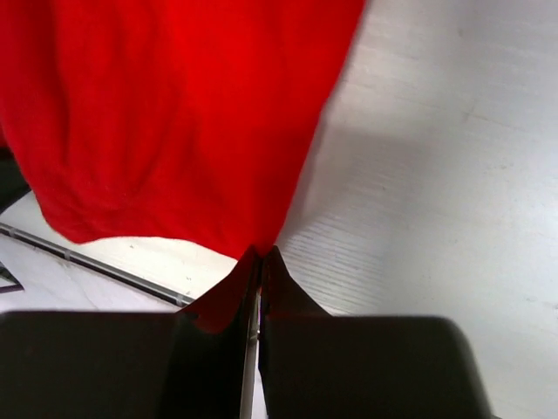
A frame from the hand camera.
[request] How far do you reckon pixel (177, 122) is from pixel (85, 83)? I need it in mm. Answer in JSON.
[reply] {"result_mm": 34}
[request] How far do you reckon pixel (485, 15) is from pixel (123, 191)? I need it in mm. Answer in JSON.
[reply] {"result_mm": 130}
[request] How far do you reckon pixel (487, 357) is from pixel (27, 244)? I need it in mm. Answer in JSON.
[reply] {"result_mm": 309}
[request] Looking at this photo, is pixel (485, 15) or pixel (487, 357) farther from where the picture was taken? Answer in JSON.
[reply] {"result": "pixel (487, 357)"}
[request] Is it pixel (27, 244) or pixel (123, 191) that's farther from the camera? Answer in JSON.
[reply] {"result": "pixel (27, 244)"}
